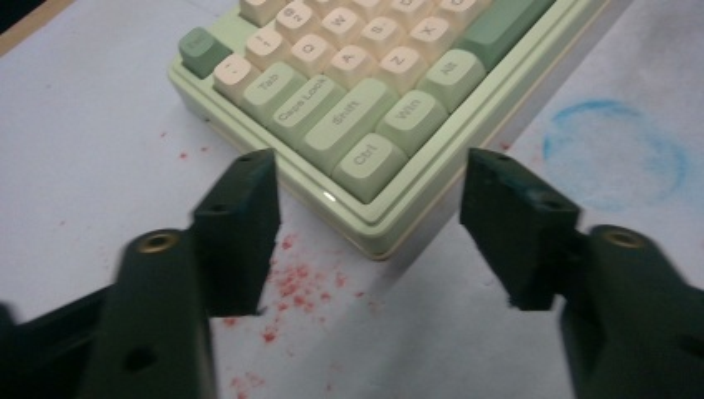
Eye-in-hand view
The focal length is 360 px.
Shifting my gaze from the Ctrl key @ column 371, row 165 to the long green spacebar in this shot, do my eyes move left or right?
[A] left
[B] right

[B] right

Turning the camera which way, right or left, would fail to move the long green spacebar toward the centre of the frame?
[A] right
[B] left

[B] left

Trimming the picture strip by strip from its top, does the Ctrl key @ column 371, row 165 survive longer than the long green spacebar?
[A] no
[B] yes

[B] yes

